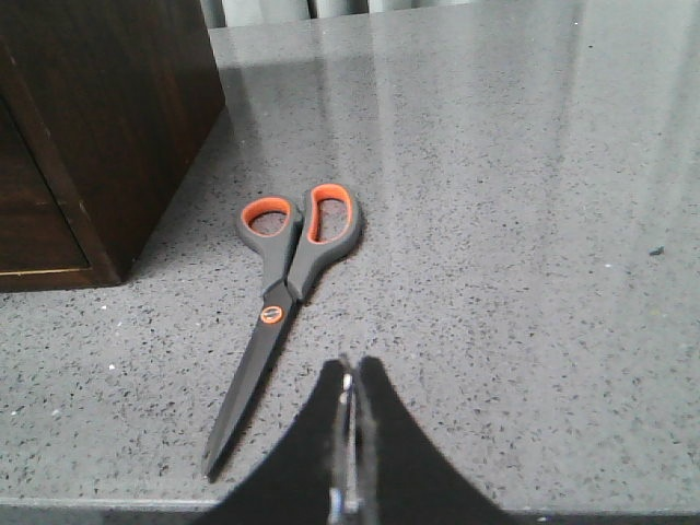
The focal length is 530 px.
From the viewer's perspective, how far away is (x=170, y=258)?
0.321 metres

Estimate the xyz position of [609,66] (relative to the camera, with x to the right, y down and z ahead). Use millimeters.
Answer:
(223, -161, 471)

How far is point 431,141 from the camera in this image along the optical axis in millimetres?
401

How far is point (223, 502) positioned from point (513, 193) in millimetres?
301

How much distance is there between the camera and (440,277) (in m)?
0.282

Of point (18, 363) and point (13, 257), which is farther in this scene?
point (13, 257)

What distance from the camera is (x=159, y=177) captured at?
353 millimetres

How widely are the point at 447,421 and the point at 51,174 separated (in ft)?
0.704

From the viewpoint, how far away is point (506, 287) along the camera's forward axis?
27.1 centimetres

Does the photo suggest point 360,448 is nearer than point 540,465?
Yes

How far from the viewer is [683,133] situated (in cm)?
36.7

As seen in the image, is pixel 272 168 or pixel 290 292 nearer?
pixel 290 292

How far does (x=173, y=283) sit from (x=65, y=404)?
0.082 m

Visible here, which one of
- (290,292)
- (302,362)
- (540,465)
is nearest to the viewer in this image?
(540,465)

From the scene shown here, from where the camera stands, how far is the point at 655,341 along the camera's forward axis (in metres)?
0.235

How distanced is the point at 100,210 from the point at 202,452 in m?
0.142

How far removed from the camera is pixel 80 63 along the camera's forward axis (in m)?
0.272

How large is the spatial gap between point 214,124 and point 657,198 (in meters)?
0.344

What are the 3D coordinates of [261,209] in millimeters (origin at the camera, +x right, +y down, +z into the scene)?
(-59, -27, 343)

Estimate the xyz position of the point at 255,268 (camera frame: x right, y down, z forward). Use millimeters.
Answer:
(-57, 10, 307)

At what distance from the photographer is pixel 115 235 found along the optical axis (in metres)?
0.298

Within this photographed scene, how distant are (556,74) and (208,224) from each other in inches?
12.84

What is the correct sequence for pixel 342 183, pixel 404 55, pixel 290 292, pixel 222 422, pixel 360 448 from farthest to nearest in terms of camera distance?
pixel 404 55 > pixel 342 183 > pixel 290 292 > pixel 222 422 > pixel 360 448
